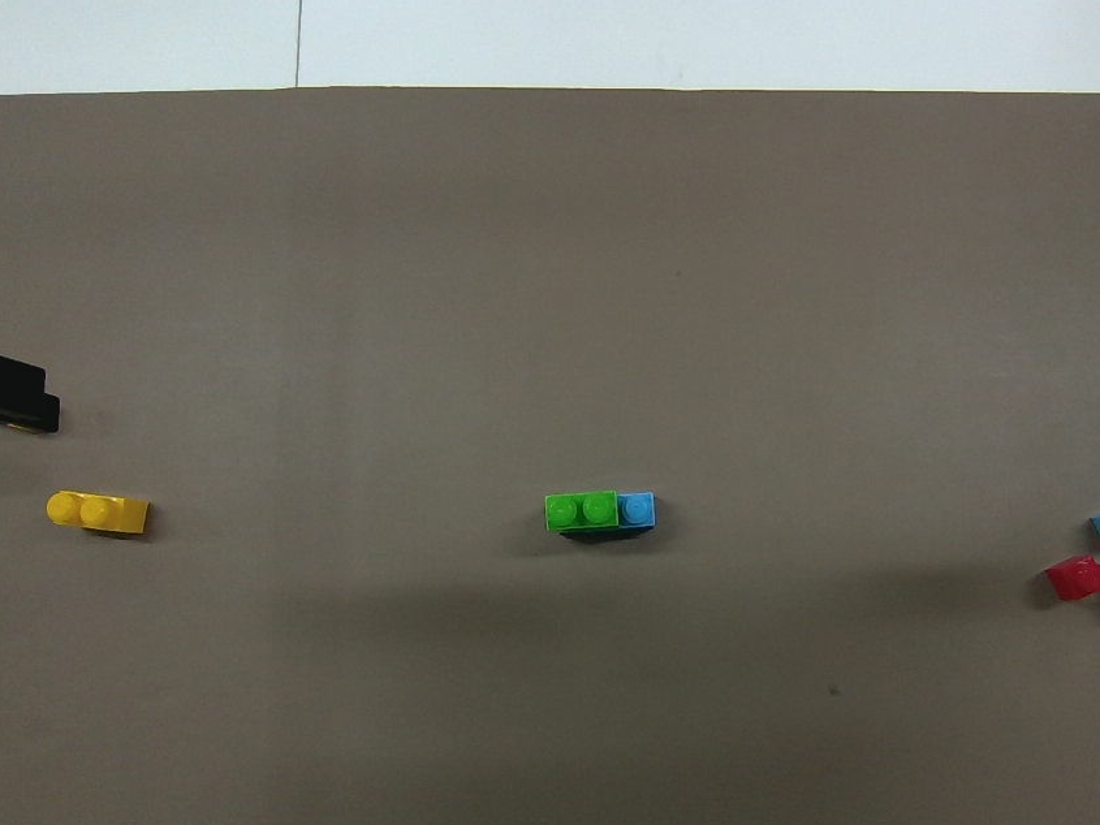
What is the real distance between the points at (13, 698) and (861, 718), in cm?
79.5
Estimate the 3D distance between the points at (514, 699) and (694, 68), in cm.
65.0
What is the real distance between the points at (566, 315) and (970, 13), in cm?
51.7
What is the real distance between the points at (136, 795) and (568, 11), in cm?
86.5
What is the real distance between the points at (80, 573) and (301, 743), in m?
0.269
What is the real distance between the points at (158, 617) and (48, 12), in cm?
63.7
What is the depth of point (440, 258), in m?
0.885
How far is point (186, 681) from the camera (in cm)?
83.2
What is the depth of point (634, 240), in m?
0.883
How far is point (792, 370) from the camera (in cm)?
87.2
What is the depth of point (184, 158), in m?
0.890
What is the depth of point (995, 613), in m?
0.843
